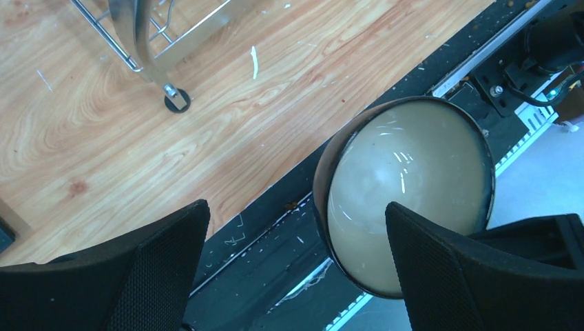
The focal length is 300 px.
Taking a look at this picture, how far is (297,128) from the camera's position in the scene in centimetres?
31.3

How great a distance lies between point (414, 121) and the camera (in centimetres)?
18.5

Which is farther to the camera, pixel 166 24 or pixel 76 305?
pixel 166 24

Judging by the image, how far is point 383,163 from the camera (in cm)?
21.6

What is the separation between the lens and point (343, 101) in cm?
32.2

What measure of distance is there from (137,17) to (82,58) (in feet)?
0.630

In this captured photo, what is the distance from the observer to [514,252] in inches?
6.75

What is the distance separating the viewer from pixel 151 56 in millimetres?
174

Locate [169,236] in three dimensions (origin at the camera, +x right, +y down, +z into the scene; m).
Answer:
(-0.045, 0.024, 0.104)

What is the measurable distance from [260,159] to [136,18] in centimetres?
18.2

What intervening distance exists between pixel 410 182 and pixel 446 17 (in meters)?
0.245

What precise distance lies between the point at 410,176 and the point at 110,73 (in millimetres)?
286

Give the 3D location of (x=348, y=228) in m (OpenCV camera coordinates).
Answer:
(0.035, 0.042, 0.207)

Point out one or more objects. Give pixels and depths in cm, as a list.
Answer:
- black strip (275, 241): 30.7 cm

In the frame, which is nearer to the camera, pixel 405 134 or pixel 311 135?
pixel 405 134

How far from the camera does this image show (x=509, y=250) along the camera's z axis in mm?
173

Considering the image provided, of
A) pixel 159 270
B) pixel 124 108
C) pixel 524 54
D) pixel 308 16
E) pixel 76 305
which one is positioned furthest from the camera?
pixel 524 54

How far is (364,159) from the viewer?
21.1cm
